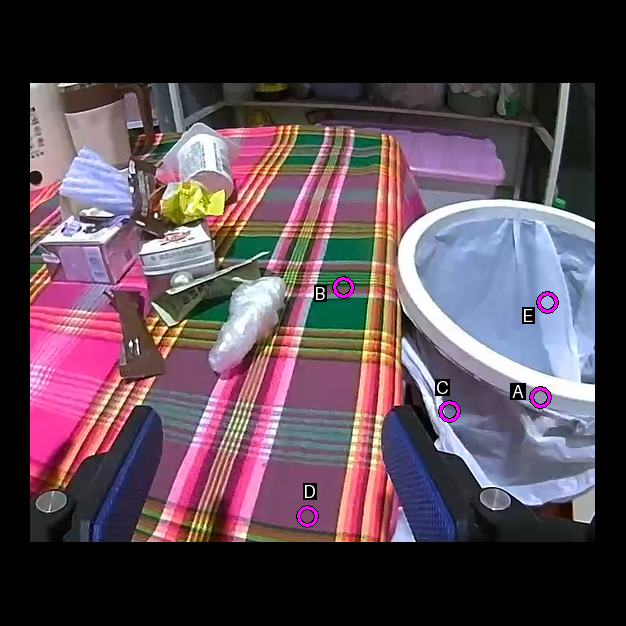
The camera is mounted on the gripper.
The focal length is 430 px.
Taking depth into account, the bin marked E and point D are 13.3 inches apart.
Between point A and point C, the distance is 2.9 inches.
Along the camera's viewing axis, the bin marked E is 15.3 inches out.
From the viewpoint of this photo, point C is 10.6 inches away.
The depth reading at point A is 8.1 inches.
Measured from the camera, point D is 6.7 inches away.
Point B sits 11.4 inches from the camera.
